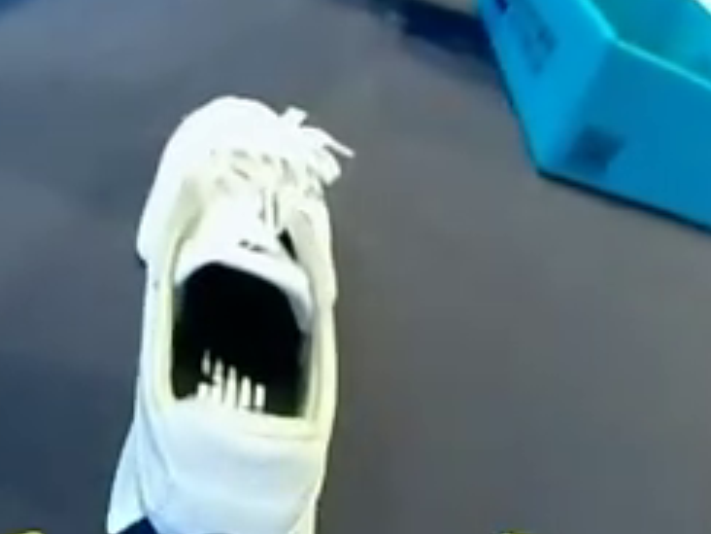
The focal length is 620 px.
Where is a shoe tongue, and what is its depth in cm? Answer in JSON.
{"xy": [237, 240], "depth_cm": 23.6}
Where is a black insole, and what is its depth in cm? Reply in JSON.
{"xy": [249, 342], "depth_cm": 27.9}
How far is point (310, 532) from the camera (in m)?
0.263
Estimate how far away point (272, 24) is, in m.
0.559
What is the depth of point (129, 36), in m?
0.511
